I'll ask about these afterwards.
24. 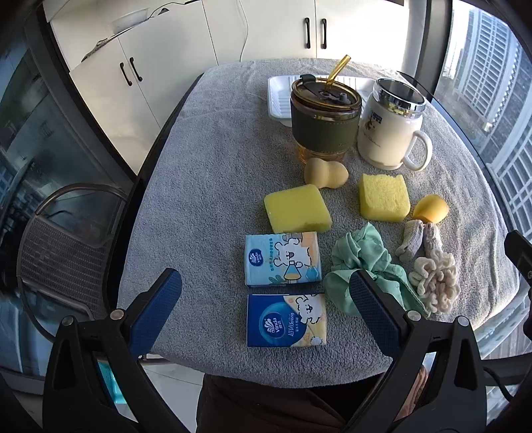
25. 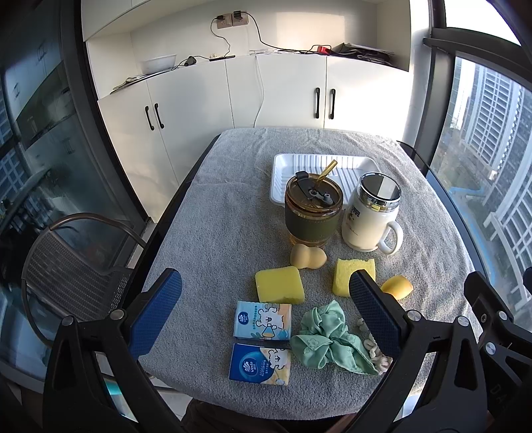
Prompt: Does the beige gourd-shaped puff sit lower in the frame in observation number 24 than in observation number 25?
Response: No.

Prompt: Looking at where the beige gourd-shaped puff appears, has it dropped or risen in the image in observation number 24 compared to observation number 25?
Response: Risen.

